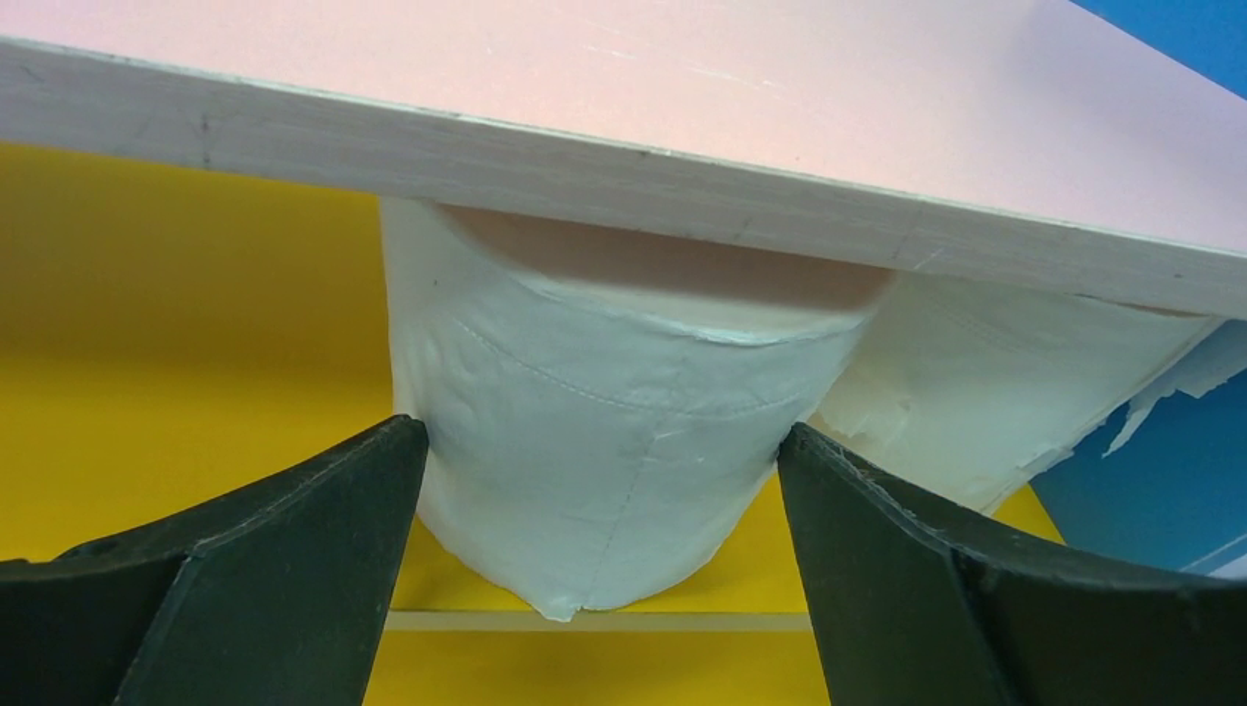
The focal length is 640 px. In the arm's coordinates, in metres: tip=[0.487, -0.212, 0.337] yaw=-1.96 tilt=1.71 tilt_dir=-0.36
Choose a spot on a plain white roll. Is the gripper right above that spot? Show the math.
Plain white roll: pixel (616, 359)
Where the gripper would land: (598, 433)
Gap right in the image ≈ -0.005 m (measured in the arm's xy plane; from this camera angle, the point appears right of the landing spot)
Gap up in the image ≈ -0.022 m (measured in the arm's xy plane; from this camera angle, the point appears above the landing spot)
Image right, in the arm's axes = (cos(yaw), sin(yaw)) = (cos(-1.96), sin(-1.96)) = (-0.379, -0.925)
Image up, in the arm's axes = (-sin(yaw), cos(yaw)) = (0.925, -0.379)
Move = gap right * image right + gap up * image up = -0.005 * (-0.379, -0.925) + (-0.022) * (0.925, -0.379) = (-0.018, 0.013) m
New position = tip + move = (0.487, -0.212) + (-0.018, 0.013) = (0.469, -0.199) m
Distance to move = sqrt((-0.018)^2 + 0.013^2) = 0.022 m
Lined up (within 0.02 m)? 0.022 >= 0.02, so no
